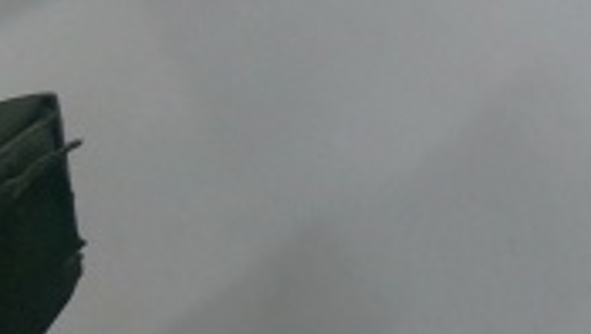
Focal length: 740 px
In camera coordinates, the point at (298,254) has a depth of 5.9 inches.
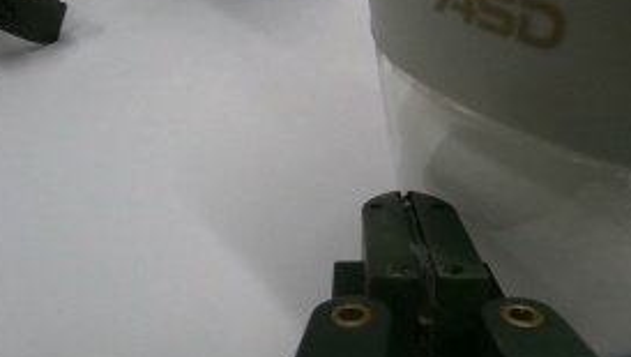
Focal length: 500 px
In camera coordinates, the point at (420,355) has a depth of 3.1 inches.
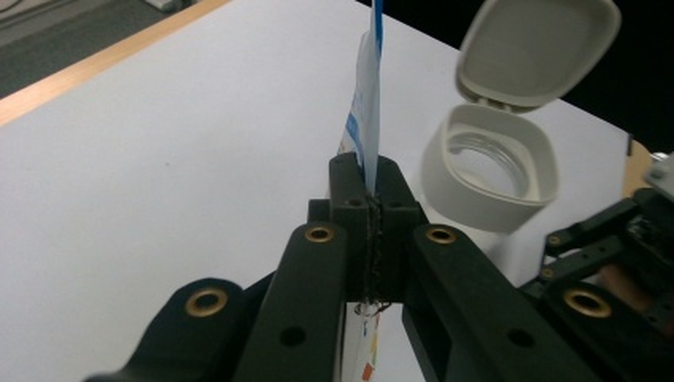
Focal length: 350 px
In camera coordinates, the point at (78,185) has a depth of 10.5 inches.
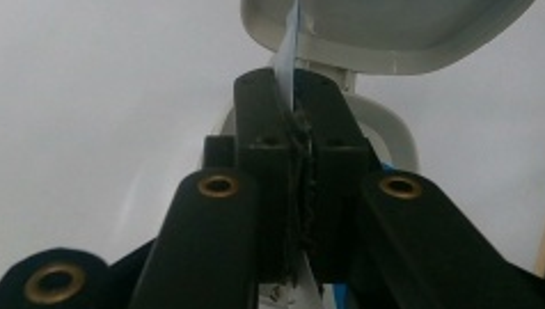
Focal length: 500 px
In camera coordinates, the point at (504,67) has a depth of 12.8 inches.
